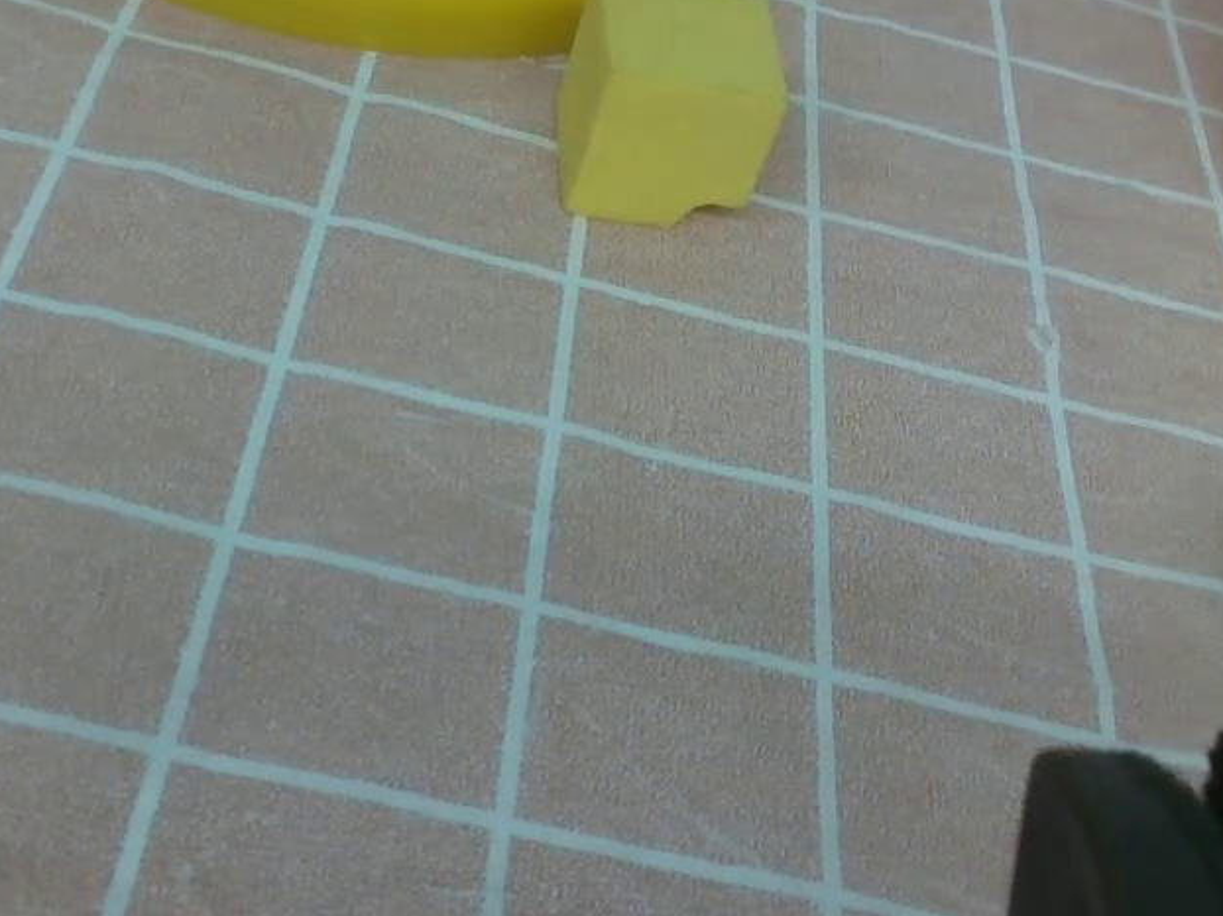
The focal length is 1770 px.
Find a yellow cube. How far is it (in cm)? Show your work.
Location: (673, 81)
Edges: (563, 88), (778, 121)
Size in pixels = √((778 - 563)² + (121 - 88)²) = 218 px
Physical size ≈ 4.2 cm
Depth = focal length × physical size / size in pixels = 1770 × 4.2 / 218 = 34.1 cm
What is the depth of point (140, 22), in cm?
35.1
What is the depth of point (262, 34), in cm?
35.8
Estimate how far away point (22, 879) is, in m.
0.223
